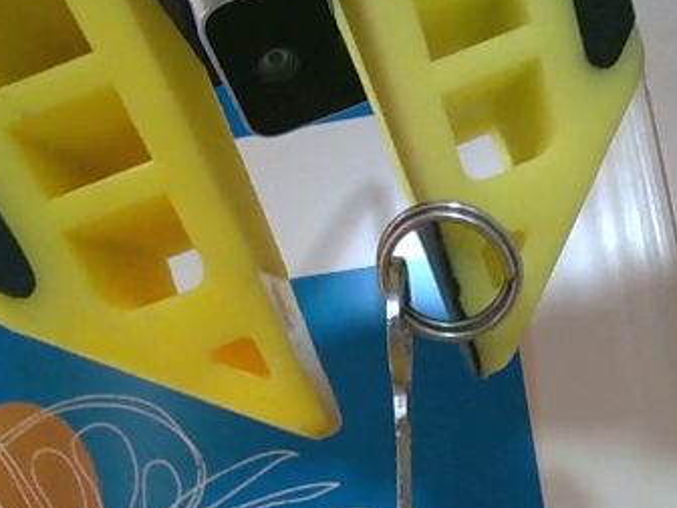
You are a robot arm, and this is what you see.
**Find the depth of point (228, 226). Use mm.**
80

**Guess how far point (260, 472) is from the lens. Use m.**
0.605

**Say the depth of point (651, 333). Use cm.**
56.9

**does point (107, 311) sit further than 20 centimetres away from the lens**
no

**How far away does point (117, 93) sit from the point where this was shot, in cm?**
7.6

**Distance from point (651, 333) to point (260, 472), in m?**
0.312

